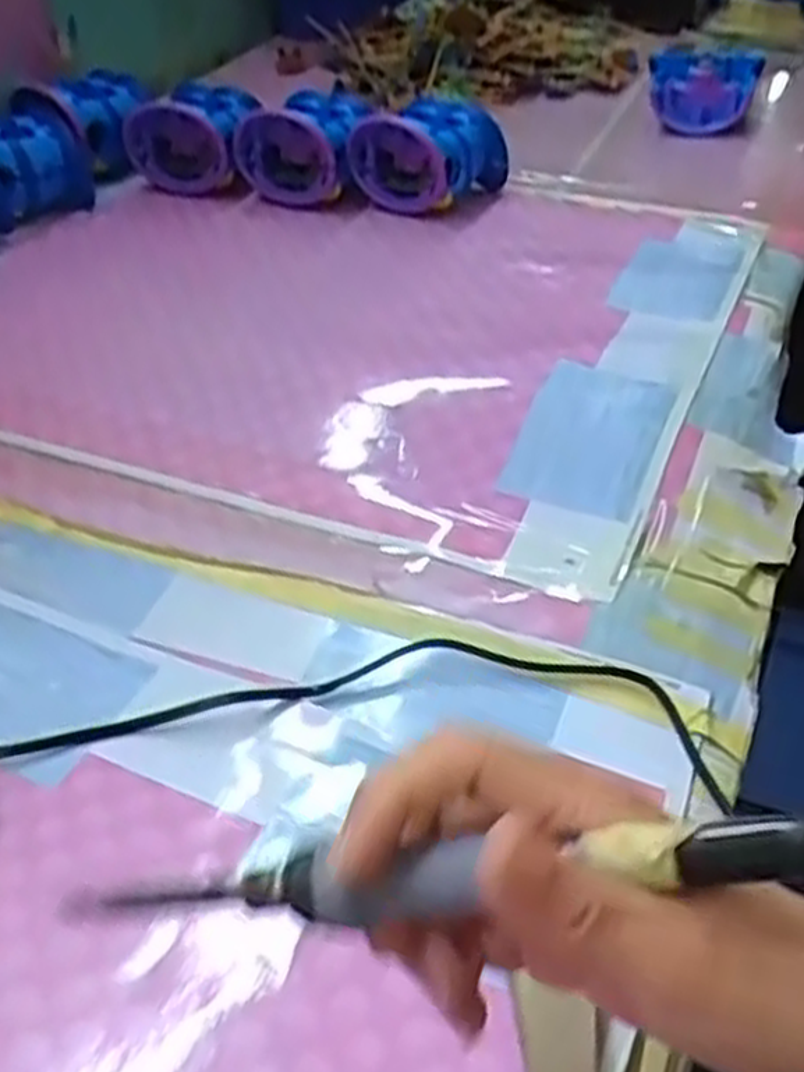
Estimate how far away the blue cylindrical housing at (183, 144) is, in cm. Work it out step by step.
Opposite edges: (136, 108), (259, 107)
Real span ~ 9.3 cm
Span in pixels = sqrt((259 - 136)**2 + (108 - 107)**2) = 123 px
Focal length ~ 1080 px
Depth = focal length * real span / span in pixels = 1080 * 9.3 / 123 = 81.7 cm
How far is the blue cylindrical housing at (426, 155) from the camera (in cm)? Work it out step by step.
Opposite edges: (347, 155), (508, 155)
Real span ~ 11.5 cm
Span in pixels = 508 - 347 = 161 px
Depth = focal length * real span / span in pixels = 1080 * 11.5 / 161 = 77.1 cm
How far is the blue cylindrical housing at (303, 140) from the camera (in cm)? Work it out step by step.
Opposite edges: (236, 163), (372, 107)
Real span ~ 10.8 cm
Span in pixels = sqrt((372 - 236)**2 + (163 - 107)**2) = 147 px
Depth = focal length * real span / span in pixels = 1080 * 10.8 / 147 = 79.3 cm
